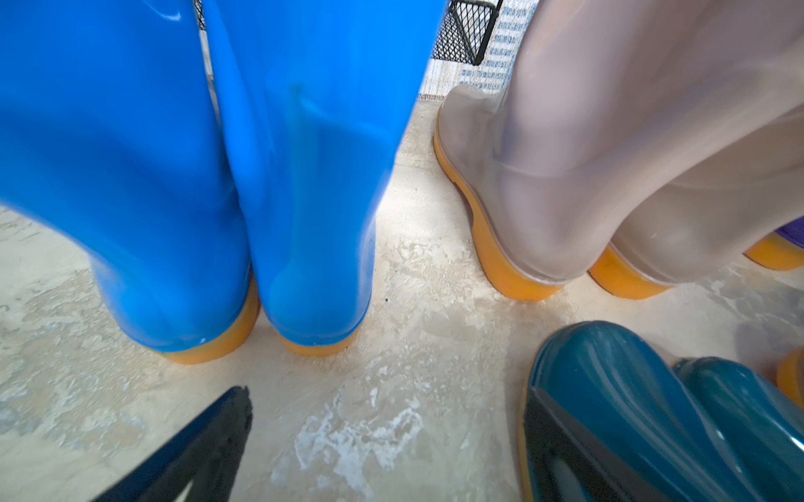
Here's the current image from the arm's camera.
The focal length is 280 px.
How much farther forward along the gripper's pointing direction is the blue heels near x=243, y=322 than the fingertips?
Options: 0.033 m | 0.112 m | 0.061 m
Answer: 0.061 m
left or right of the gripper, the blue heels near x=243, y=322?
Options: right | left
Answer: left
